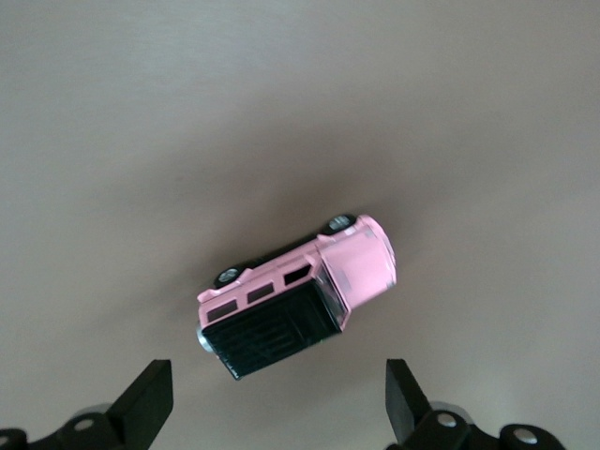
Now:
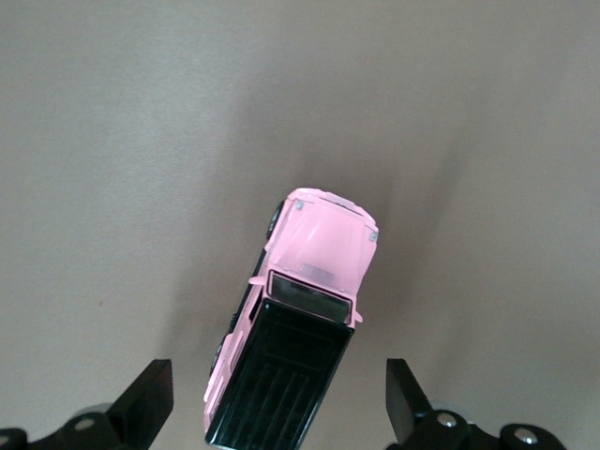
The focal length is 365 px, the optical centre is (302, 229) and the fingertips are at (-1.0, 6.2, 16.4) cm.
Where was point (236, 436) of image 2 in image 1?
[223, 342]
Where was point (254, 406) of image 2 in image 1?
[250, 333]
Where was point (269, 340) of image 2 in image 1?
[293, 303]
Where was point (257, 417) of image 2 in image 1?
[246, 340]
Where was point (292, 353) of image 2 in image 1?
[299, 321]
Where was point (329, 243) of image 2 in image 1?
[363, 266]
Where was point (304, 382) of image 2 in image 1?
[290, 341]
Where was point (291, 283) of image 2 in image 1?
[327, 277]
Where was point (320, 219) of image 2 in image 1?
[371, 250]
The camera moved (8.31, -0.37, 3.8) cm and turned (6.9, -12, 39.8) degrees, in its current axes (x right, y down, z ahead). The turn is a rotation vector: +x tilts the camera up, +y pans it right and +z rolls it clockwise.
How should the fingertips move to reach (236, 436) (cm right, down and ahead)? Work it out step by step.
Match in image 1: (223, 342)
Lens distortion: small
Corrected for the turn = (223, 342) rotated by (-6.9, 12, -39.8) degrees = (403, 389)
Parallax in x = 403 − 236 = 167 px
Pixels from centre = 403 − 302 = 101 px
Depth = (focal length × move right − pixels from centre × move ahead) / parallax = (365 × 8.31 − 101 × 3.8) / 167 = (3033.15 − 383.8) / 167 = 2649.35 / 167 = 15.9 cm
Right of the camera = (x − centre x) × depth / focal length = (236 − 302) × 15.9 / 365 = -2.9 cm
Down from the camera = (y − centre y) × depth / focal length = (436 − 229) × 15.9 / 365 = 9.0 cm
Offset = (right, down, depth) − fingertips = (-2.9, 9.0, 15.9) − (-1.0, 6.2, 16.4) = (-1.9, 2.8, -0.5) cm
Between the fingers? no
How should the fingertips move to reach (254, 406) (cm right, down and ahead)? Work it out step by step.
Match in image 1: (250, 333)
Lens distortion: small
Corrected for the turn = (250, 333) rotated by (-6.9, 12, -39.8) degrees = (419, 364)
Parallax in x = 419 − 254 = 165 px
Pixels from centre = 419 − 302 = 117 px
Depth = (focal length × move right − pixels from centre × move ahead) / parallax = (365 × 8.31 − 117 × 3.8) / 165 = (3033.15 − 444.6) / 165 = 2588.55 / 165 = 15.7 cm
Right of the camera = (x − centre x) × depth / focal length = (254 − 302) × 15.7 / 365 = -2.1 cm
Down from the camera = (y − centre y) × depth / focal length = (406 − 229) × 15.7 / 365 = 7.6 cm
Offset = (right, down, depth) − fingertips = (-2.1, 7.6, 15.7) − (-1.0, 6.2, 16.4) = (-1.1, 1.4, -0.7) cm
Between the fingers? maybe
